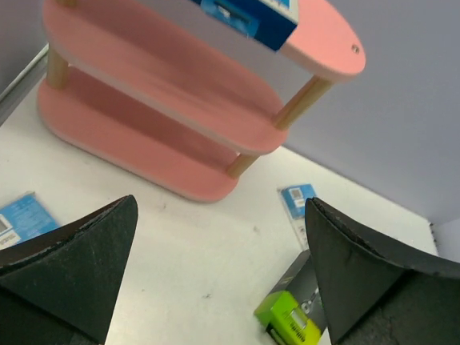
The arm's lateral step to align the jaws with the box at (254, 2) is 2.0 centimeters to the right.
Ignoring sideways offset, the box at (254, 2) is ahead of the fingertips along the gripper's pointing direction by 18.3 centimeters.
